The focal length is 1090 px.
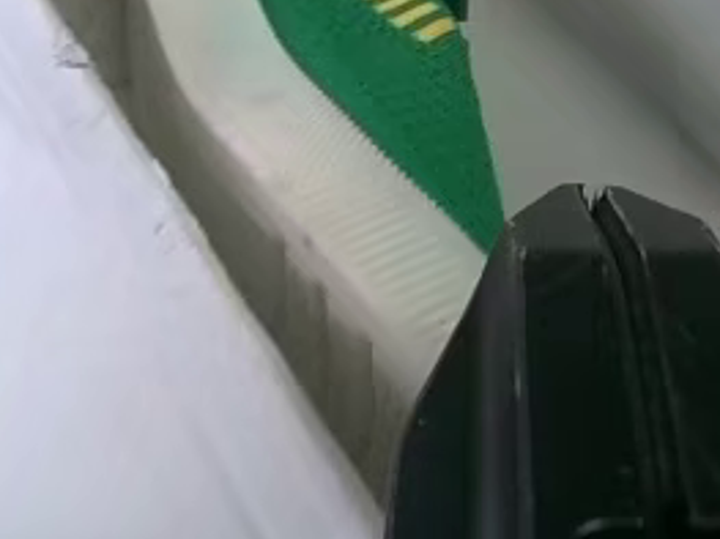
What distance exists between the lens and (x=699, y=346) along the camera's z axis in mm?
67

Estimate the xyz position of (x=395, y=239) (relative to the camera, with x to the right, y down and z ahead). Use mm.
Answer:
(4, -4, 130)

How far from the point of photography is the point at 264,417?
10.8 centimetres

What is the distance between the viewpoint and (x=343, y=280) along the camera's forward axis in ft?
0.413

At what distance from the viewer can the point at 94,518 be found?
0.374ft

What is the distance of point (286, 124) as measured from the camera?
145 mm

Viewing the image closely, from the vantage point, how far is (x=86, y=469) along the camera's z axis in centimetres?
11.7

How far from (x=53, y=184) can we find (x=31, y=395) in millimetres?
25

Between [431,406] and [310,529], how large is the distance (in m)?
0.033

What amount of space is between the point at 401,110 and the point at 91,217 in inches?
1.91

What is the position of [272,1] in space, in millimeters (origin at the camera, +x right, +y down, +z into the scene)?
(-13, -41, 165)

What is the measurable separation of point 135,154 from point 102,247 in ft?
0.037

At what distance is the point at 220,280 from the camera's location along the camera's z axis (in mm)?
117

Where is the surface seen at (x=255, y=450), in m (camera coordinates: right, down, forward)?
(-0.010, 0.017, 0.107)

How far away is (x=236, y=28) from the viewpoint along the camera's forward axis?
0.522 feet

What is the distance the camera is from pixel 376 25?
168 mm

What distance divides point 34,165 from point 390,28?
60mm

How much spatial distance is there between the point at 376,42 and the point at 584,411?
11.1 cm
